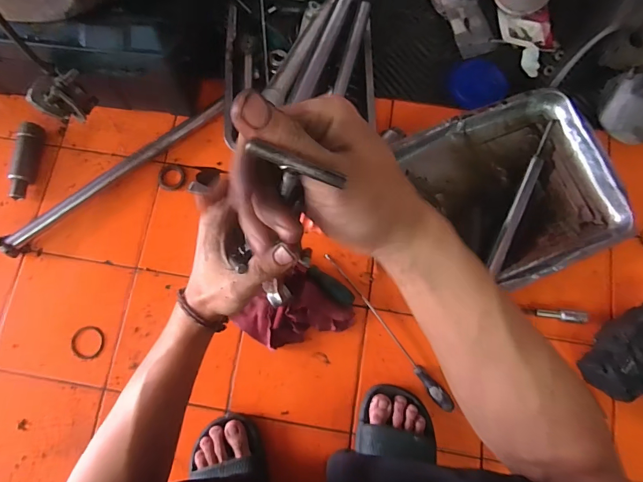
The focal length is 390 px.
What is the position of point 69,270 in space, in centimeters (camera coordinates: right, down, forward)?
(-44.1, 5.3, 64.4)

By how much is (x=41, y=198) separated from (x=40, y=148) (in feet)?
0.303

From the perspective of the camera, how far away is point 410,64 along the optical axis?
0.794 meters

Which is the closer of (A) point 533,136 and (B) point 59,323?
(B) point 59,323

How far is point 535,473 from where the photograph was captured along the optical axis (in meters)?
0.305

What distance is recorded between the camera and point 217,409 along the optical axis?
24.00 inches

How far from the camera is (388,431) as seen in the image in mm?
583

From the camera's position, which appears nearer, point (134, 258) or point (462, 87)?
point (134, 258)

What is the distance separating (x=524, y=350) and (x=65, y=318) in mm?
663

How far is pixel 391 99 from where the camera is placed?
77.8cm

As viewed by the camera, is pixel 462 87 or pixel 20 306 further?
pixel 462 87

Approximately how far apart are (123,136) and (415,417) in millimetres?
706

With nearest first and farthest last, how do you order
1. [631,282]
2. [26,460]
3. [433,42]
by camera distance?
[26,460]
[631,282]
[433,42]

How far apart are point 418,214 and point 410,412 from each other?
0.474m

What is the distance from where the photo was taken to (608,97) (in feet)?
2.427

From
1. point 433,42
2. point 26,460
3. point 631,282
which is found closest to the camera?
point 26,460

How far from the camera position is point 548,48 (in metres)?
0.809

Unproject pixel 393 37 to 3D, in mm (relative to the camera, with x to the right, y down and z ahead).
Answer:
(136, -398, 799)

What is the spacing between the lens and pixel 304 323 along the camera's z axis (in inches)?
25.49

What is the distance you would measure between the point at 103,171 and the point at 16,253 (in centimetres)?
20.4

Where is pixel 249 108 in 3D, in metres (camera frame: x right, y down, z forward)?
(-0.034, -0.060, 0.178)

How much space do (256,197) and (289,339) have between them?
0.458 meters

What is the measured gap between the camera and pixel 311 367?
2.109 ft
